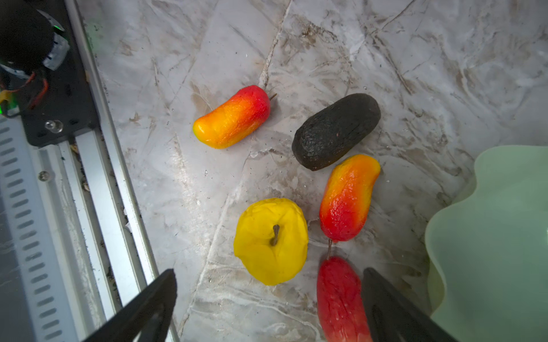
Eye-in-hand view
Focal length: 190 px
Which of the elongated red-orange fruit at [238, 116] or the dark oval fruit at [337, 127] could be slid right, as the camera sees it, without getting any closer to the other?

The dark oval fruit

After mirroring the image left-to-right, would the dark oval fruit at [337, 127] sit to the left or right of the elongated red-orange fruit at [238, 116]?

Left

